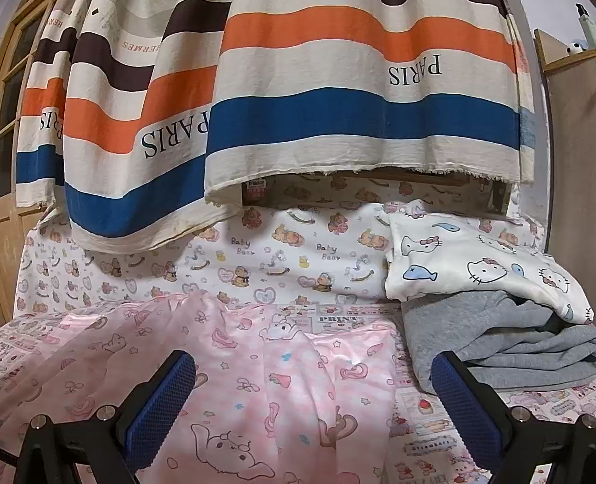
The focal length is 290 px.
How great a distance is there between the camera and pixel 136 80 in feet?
1.28

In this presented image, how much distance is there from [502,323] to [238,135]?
34.4 centimetres

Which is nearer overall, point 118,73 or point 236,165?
point 236,165

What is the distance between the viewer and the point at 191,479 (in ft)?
0.39

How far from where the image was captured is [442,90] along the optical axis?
0.33 metres

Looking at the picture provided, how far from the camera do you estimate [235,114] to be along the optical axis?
31.6cm

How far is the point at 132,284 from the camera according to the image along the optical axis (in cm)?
45.5

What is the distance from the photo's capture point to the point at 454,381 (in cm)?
8.1

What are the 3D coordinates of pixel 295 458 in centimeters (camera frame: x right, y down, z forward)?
(-0.4, 13.7, 14.3)

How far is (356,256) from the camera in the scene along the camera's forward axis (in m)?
0.43

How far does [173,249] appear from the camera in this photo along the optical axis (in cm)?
44.1

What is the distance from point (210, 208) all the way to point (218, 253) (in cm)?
7.0

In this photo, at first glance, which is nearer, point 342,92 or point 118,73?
point 342,92

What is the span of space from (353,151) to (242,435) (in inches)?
12.85

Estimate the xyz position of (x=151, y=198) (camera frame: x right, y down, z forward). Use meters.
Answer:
(-0.208, -0.066, 0.364)

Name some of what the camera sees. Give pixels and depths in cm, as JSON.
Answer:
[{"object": "grey garment", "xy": [512, 342], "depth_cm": 20.8}]

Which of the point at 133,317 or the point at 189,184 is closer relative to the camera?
the point at 133,317

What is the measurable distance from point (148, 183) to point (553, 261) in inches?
22.14
